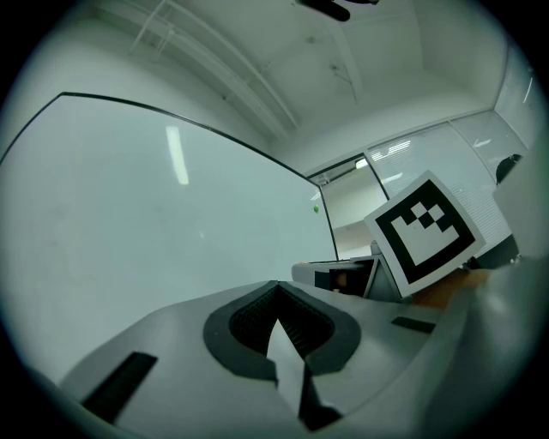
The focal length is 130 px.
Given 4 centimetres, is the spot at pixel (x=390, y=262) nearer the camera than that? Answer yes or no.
no
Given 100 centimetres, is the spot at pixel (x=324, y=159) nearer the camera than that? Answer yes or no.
no
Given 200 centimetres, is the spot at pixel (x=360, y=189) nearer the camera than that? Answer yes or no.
no
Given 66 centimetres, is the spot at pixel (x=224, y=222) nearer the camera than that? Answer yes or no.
yes
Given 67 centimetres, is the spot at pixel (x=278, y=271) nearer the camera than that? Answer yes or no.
yes
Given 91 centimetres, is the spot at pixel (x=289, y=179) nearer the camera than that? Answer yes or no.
yes
